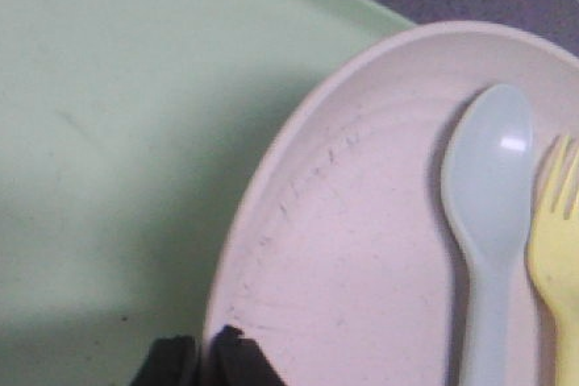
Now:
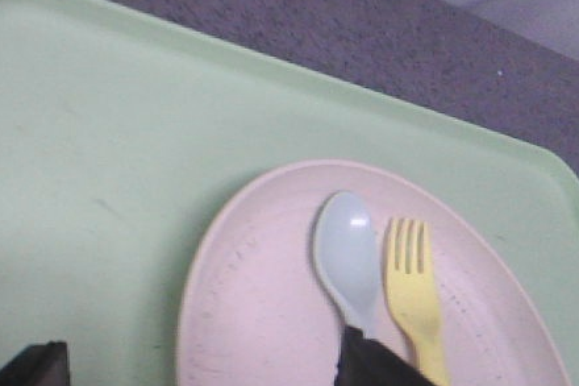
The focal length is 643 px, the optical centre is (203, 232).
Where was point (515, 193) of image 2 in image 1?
hidden
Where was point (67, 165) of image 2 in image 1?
[19, 60]
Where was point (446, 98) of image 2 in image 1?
hidden
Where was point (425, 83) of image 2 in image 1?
hidden
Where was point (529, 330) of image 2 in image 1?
out of view
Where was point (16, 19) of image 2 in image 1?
out of view
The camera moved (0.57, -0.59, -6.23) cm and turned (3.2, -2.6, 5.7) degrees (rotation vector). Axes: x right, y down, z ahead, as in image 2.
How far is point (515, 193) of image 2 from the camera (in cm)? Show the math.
Match in image 1: hidden, so can't triangulate
Estimated depth ≈ 39.0 cm
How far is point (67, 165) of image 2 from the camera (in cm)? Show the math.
Match in image 1: (19, 60)
Lens distortion: small
Without the rotation = (19, 60) rotated by (-3.2, 2.6, -5.7) degrees = (38, 117)
Shift in y = 117 − 165 = -48 px
Pixels from centre = 117 − 232 = -115 px
Depth = (focal length × move down − pixels from centre × move ahead) / shift = (643 × (-0.59) − (-115) × (-6.23)) / (-48) = (-379.37 − 716.45) / (-48) = -1095.82 / (-48) = 22.8 cm
